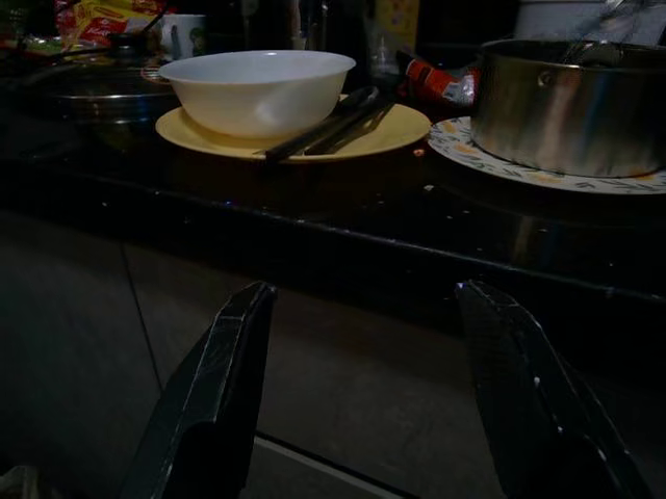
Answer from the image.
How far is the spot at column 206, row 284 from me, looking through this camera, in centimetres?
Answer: approximately 29.8 cm
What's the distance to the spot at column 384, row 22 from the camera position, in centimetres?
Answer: approximately 56.3 cm
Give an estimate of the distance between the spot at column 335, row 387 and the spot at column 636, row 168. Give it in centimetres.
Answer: approximately 23.7 cm
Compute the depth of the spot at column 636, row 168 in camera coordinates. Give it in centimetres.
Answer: approximately 26.0 cm
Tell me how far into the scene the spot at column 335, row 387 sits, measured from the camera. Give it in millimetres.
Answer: approximately 290 mm
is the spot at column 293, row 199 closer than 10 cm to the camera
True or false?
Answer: false
